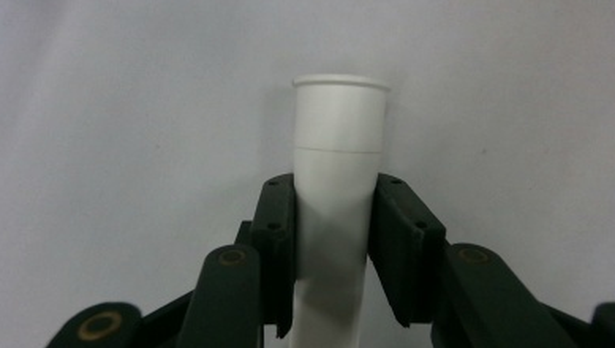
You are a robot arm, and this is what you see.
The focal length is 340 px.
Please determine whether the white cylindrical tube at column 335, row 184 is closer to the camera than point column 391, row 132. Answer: Yes.
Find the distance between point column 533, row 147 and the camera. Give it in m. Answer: 0.108
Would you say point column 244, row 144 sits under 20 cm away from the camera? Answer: Yes.
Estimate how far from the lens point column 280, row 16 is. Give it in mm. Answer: 106
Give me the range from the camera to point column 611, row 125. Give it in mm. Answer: 107
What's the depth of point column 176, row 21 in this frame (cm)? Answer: 10.7
